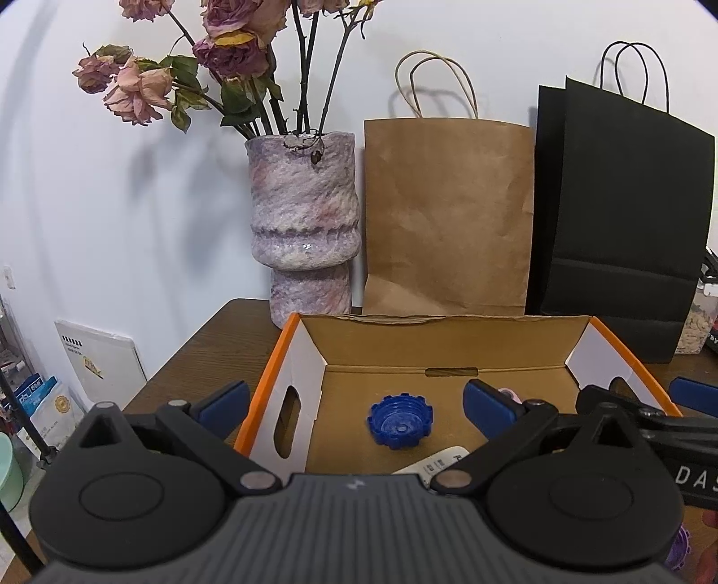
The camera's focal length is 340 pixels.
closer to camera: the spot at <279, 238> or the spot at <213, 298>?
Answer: The spot at <279, 238>
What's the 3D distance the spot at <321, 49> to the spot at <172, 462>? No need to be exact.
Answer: 481 millimetres
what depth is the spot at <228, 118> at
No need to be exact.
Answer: 304 millimetres
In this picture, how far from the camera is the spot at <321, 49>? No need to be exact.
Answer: 361 millimetres
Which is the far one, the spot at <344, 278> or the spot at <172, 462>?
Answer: The spot at <344, 278>
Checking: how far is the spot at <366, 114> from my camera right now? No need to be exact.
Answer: 395 millimetres
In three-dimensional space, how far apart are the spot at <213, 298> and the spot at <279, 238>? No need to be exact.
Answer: 286 millimetres
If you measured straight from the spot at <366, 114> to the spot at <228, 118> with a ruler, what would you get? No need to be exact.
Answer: 183 millimetres
